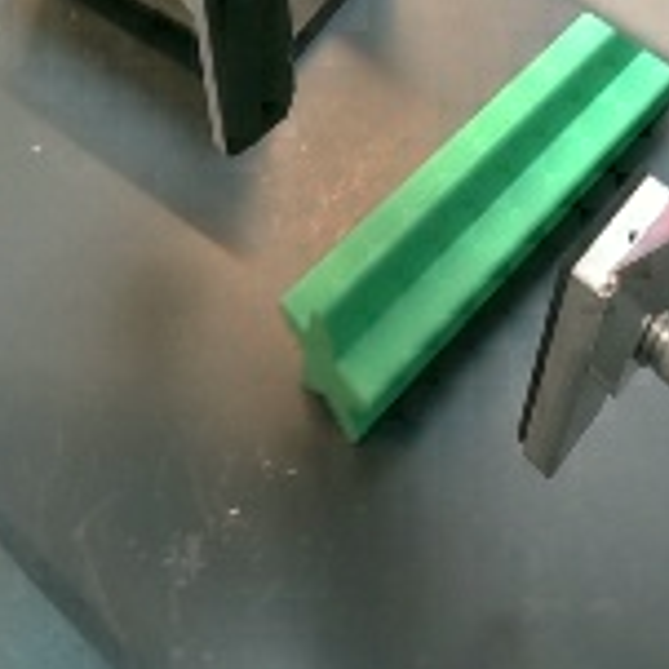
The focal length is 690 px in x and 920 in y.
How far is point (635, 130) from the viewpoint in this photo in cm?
20.9

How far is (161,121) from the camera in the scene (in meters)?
0.25

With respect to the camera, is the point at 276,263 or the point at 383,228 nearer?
the point at 383,228

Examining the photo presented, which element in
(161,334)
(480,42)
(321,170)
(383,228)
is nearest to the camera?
(383,228)

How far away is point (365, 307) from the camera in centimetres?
17.3

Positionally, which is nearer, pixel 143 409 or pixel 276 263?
pixel 143 409

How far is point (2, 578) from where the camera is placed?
0.526ft

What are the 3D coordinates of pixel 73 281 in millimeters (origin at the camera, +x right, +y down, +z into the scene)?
(-82, -12, 220)

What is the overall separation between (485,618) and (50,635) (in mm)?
100

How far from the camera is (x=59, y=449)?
0.19m

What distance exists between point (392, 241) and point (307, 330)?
0.03m

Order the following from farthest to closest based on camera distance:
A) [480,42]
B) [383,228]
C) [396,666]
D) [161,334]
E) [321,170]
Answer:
[480,42]
[321,170]
[161,334]
[383,228]
[396,666]

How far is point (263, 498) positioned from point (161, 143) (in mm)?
113

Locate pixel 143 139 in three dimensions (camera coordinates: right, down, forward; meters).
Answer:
(-0.067, -0.051, 0.247)

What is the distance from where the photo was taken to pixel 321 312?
167 millimetres

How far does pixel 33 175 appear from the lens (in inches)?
9.59

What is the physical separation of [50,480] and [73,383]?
24mm

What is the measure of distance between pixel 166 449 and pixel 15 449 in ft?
0.14

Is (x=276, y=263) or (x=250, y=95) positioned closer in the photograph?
(x=250, y=95)

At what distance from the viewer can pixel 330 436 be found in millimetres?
187

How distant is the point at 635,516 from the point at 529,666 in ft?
0.14

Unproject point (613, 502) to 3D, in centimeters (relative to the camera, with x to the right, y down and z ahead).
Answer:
(7.1, 3.2, 17.2)

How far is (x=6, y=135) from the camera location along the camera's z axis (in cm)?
25.4
